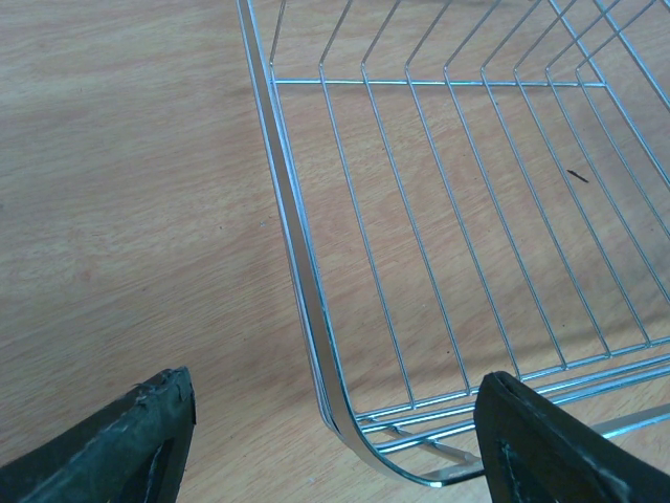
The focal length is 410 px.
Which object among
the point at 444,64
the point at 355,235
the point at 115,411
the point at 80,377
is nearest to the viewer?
the point at 115,411

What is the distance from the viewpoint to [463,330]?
0.769ft

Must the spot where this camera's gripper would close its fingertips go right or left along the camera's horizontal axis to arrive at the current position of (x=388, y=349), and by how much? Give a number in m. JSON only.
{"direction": "right", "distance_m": 0.030}

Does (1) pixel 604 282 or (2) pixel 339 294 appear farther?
(1) pixel 604 282

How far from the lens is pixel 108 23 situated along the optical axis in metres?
0.272

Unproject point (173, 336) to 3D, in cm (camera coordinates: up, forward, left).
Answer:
(-4.3, 19.7, 7.6)

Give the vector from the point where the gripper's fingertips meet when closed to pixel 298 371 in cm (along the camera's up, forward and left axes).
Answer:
(-2.8, 10.9, 1.7)

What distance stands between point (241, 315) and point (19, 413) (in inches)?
3.92

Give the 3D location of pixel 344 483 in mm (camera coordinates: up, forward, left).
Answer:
(-108, 187, -6)

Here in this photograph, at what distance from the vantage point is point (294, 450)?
189 millimetres

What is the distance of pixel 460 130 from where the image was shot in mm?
302

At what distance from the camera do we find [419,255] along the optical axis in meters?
0.249

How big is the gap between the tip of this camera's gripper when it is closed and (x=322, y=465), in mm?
115

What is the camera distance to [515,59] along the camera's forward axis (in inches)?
14.04

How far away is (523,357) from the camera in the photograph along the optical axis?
0.772ft

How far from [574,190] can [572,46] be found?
176 millimetres

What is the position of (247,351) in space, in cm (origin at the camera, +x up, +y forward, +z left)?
(-5.1, 20.2, 4.2)

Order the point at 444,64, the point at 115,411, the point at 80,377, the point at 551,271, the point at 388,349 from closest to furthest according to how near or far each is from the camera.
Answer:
the point at 115,411 < the point at 80,377 < the point at 388,349 < the point at 551,271 < the point at 444,64

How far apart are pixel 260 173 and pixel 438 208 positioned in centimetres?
11.6

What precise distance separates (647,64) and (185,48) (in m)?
0.431

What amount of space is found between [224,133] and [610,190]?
28.8 cm

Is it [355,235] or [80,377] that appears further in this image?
[355,235]

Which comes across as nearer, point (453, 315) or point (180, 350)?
point (180, 350)

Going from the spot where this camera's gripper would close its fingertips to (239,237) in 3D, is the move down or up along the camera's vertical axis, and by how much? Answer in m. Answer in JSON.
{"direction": "up", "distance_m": 0.040}

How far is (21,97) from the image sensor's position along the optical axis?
234 mm

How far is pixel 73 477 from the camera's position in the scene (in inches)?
2.14

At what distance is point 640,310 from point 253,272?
252 millimetres
